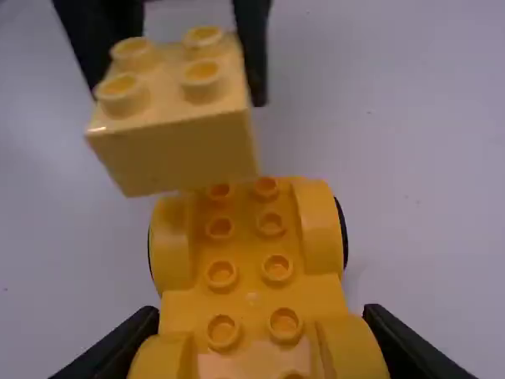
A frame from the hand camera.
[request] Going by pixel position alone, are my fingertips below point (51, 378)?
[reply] no
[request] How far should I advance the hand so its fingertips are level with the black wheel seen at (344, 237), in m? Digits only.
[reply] 0.017
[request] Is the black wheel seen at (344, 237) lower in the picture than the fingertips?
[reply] no
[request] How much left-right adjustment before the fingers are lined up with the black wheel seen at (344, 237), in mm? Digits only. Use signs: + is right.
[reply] 25
